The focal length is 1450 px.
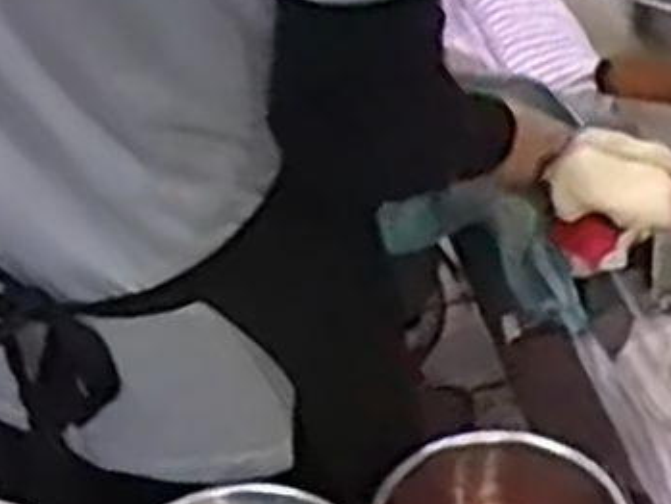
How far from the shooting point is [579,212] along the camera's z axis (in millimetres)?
1129

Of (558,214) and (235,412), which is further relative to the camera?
(558,214)

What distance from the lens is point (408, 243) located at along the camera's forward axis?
1135mm

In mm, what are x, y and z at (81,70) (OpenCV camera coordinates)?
(-133, -95, 777)

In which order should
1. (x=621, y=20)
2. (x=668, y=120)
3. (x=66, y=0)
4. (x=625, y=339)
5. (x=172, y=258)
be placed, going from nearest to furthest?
1. (x=66, y=0)
2. (x=172, y=258)
3. (x=625, y=339)
4. (x=668, y=120)
5. (x=621, y=20)

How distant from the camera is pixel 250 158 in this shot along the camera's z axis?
0.83 metres

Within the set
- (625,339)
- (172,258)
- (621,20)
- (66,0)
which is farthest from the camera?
(621,20)

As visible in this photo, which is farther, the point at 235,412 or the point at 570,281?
the point at 570,281

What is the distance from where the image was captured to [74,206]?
862 millimetres

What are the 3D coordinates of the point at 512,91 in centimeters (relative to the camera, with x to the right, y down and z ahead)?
(13.0, -11.7, 107.5)

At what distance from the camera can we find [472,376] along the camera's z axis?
7.784 ft

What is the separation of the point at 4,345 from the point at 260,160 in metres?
0.21

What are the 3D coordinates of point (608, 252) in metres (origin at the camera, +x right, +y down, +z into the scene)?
(0.214, 0.001, 1.136)

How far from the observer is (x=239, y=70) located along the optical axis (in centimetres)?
76.4

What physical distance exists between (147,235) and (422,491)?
25.3 cm

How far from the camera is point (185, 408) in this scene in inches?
37.21

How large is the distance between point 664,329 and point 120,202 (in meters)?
0.44

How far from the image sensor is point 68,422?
95.0 cm

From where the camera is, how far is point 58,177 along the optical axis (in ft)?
2.78

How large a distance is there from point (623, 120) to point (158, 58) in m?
0.62

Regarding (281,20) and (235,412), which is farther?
(235,412)

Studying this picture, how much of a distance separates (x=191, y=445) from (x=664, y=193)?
41.9 centimetres

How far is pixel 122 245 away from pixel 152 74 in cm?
14.0
